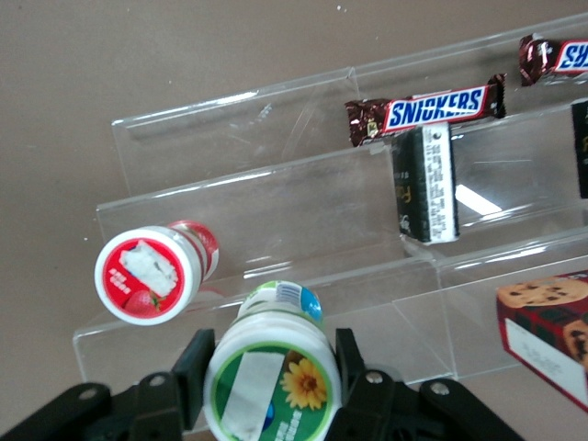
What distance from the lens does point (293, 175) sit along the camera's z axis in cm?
36.1

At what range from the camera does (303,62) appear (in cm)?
35.4

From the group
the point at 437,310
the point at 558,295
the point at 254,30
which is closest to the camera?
the point at 558,295

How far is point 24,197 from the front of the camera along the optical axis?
35.9 centimetres

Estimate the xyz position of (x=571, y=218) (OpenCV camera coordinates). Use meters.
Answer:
(0.268, -0.003, 0.344)

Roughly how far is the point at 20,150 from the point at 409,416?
42.5 cm

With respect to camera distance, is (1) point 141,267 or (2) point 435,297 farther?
(2) point 435,297

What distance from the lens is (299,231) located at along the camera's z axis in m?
0.364

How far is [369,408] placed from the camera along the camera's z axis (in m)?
0.092

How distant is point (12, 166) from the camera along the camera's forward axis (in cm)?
35.7

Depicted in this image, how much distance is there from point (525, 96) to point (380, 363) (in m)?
0.309

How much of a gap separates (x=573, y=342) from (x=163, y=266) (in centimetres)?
20.0

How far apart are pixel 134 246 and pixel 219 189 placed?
17.6 centimetres

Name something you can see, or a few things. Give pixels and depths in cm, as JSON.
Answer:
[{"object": "canister", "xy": [149, 274], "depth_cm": 19.2}, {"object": "green gum", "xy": [268, 385], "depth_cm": 13.3}]

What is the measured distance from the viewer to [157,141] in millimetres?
357

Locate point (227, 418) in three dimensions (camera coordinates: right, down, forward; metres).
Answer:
(-0.027, 0.074, 0.132)

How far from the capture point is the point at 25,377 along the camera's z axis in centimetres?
37.1
